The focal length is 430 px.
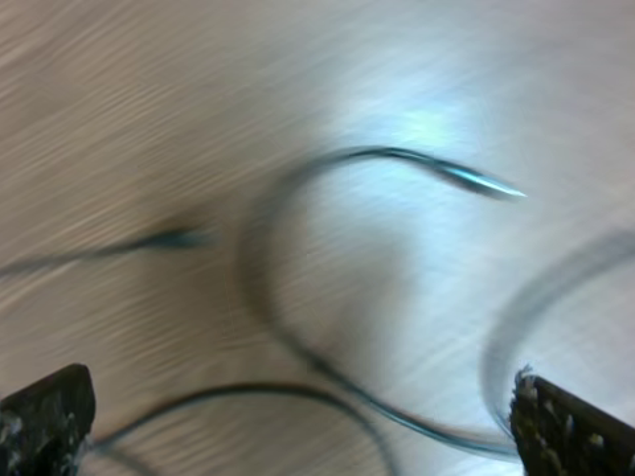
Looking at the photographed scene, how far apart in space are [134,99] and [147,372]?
0.530 ft

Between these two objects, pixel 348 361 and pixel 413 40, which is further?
pixel 348 361

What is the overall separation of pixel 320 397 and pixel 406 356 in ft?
0.186

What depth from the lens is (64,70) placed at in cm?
24.1

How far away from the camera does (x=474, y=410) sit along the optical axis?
0.253m

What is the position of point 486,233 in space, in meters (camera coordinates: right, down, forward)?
(0.094, -0.003, 0.241)

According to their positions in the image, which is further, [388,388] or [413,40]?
[388,388]

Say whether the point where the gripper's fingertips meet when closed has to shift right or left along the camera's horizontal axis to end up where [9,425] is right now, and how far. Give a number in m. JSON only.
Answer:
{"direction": "left", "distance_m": 0.047}

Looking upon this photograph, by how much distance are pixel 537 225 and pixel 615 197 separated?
0.044m

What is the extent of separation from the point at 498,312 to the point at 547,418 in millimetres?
173

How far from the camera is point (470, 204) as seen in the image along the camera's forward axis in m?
0.239

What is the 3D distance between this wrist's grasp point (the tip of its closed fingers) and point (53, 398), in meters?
0.049

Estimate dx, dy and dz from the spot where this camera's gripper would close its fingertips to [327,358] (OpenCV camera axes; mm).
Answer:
(9, 37, 158)

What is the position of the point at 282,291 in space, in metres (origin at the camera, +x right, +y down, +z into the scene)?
(-0.020, 0.031, 0.250)

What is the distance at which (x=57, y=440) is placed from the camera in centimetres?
8.2

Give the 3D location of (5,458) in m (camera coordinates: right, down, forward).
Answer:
(-0.051, 0.036, 0.068)

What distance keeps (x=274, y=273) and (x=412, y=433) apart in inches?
4.96

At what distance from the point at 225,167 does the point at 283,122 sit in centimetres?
4.1

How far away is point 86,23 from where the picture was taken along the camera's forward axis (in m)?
0.237

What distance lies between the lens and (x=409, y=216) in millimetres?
241

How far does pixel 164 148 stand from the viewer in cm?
24.3

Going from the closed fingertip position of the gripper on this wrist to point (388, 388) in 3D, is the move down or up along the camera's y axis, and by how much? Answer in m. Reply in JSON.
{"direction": "down", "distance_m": 0.055}

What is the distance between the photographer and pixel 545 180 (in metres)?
0.236

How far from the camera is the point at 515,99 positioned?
232 mm
